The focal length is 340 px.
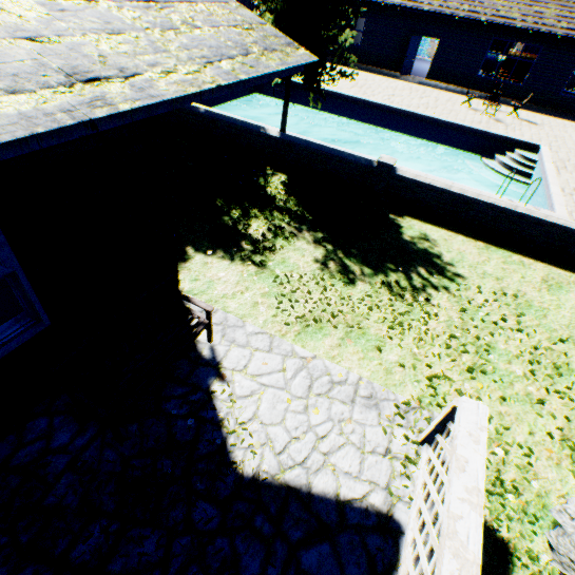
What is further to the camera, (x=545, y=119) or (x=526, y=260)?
(x=545, y=119)

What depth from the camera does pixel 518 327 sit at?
19.8ft

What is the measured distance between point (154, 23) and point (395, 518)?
16.4 feet

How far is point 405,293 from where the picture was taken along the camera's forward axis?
645 centimetres

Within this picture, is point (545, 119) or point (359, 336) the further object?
point (545, 119)

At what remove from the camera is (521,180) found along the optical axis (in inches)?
569

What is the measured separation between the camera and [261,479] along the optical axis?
369 cm

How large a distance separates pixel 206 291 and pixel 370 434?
11.3 feet

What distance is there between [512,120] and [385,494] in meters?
21.2

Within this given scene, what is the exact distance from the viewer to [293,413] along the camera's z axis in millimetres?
4344

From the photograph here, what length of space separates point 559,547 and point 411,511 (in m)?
1.55

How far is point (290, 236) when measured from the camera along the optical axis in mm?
7405

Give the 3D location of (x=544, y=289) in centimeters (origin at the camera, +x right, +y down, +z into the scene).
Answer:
(544, 6, 718)

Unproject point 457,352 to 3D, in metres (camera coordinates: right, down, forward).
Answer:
(2.79, 1.09, 5.51)

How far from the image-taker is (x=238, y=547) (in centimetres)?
321

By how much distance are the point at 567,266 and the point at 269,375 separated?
305 inches

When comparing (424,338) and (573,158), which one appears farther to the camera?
(573,158)

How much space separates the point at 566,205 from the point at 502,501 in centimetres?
1052

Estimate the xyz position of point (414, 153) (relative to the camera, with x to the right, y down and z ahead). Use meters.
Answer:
(6.52, -6.84, 17.77)

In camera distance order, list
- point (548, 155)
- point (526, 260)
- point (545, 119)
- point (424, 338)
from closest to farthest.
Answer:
point (424, 338) < point (526, 260) < point (548, 155) < point (545, 119)

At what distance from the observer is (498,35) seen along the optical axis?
2134 cm

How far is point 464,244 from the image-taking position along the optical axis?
8.15m

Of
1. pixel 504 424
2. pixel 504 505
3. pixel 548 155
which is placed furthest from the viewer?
pixel 548 155
